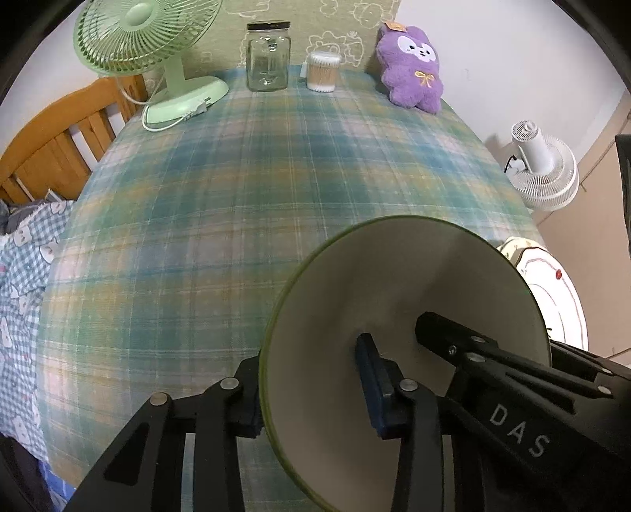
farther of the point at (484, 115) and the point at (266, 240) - the point at (484, 115)
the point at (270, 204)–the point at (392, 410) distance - 200 millimeters
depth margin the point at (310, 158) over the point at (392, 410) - 188 millimeters
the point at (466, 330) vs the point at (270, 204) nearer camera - the point at (466, 330)
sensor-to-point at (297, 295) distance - 83 millimeters
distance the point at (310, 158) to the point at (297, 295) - 221 millimeters
